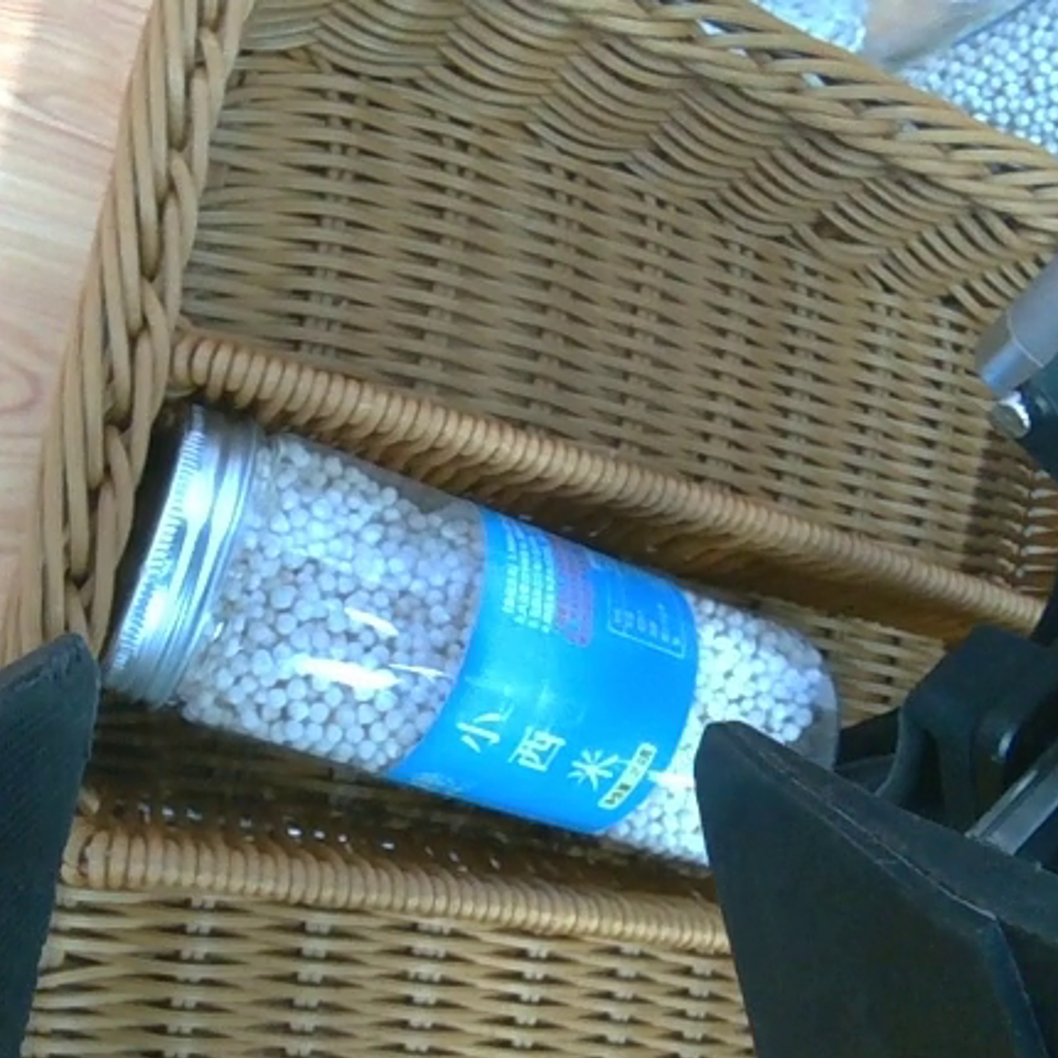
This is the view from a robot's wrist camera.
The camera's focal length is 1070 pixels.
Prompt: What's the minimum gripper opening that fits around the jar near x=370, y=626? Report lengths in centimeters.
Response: I'd say 5.5 centimeters.

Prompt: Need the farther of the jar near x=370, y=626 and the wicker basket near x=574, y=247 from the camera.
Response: The wicker basket.

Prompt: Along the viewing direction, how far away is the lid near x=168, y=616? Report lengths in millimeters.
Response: Maybe 181 millimeters.

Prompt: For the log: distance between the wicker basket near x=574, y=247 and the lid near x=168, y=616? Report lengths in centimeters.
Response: The distance is about 14.8 centimeters.

